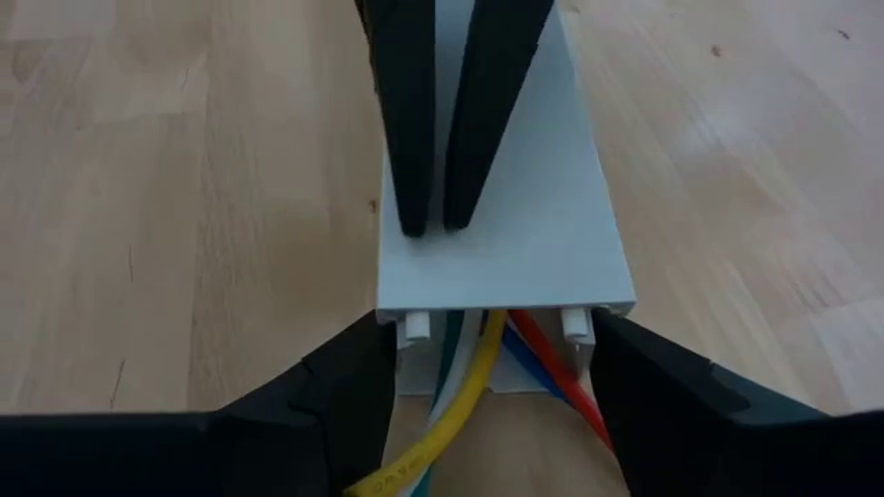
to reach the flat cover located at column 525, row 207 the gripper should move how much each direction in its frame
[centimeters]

Right 0.7 cm, then up 2.9 cm, then forward 0.5 cm.

